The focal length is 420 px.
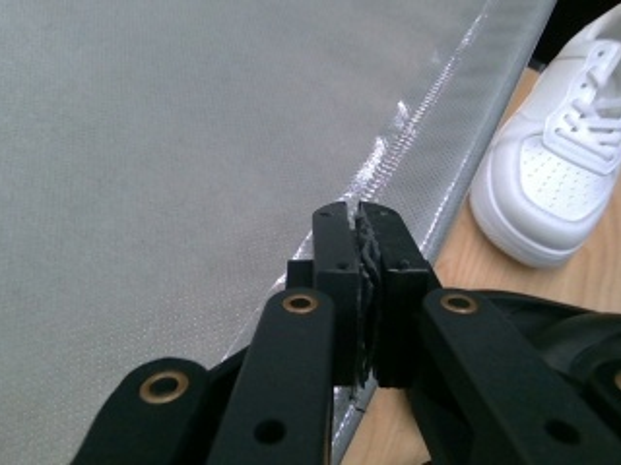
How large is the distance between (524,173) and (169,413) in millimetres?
337

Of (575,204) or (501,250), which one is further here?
(501,250)

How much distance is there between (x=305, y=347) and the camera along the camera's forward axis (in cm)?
6.6

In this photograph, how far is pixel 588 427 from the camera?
4.9cm

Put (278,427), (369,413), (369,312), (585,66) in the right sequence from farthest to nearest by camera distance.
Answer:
(585,66), (369,413), (369,312), (278,427)

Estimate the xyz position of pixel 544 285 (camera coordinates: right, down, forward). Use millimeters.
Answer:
(192, 44, 345)

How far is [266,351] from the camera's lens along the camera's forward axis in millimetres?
65

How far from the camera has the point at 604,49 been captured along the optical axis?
0.35m

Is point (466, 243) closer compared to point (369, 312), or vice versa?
point (369, 312)

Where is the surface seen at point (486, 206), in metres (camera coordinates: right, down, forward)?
(0.141, -0.021, 0.339)

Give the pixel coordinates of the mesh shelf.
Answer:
(94, 175)

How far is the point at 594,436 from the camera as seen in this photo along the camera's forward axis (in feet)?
0.16

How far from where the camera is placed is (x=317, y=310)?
75 millimetres

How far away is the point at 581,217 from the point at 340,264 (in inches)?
11.85

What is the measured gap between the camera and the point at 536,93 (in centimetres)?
38.5

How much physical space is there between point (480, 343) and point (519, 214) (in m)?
0.29

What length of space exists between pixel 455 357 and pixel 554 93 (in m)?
0.38

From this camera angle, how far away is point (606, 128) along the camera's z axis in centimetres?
33.2
